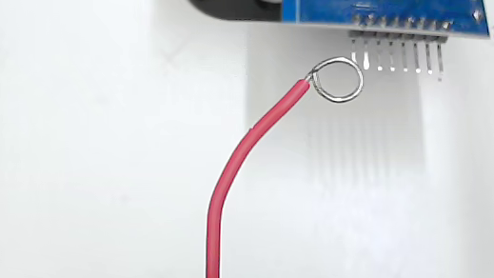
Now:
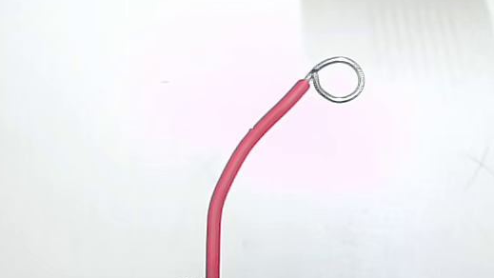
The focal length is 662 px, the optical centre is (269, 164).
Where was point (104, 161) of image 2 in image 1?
[76, 269]
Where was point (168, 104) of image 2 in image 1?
[128, 219]
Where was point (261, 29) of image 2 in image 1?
[208, 146]
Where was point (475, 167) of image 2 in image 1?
out of view
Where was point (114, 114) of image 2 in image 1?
[83, 226]
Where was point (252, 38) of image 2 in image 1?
[200, 155]
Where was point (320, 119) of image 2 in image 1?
[256, 235]
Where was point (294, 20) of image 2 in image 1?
[238, 136]
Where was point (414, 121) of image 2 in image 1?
[340, 236]
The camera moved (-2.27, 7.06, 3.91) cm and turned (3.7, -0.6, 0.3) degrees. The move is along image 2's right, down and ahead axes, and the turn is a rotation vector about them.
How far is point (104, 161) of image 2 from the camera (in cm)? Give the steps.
Match in image 1: (76, 269)
Lens distortion: too large to triangulate
Estimated depth ~ 25.3 cm
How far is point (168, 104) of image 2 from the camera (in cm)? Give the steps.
Match in image 1: (128, 219)
Lens distortion: small
With the camera's turn undone = (128, 219) rotated by (-3.7, 0.6, -0.3) degrees = (135, 263)
Shift in y = 263 - 104 = 159 px
Pixels from centre = 263 - 164 = 99 px
Depth = (focal length * move down - pixels from centre * move ahead) / shift = (662 * 7.06 - 99 * 3.91) / 159 = (4673.72 - 387.09) / 159 = 4286.63 / 159 = 27.0 cm
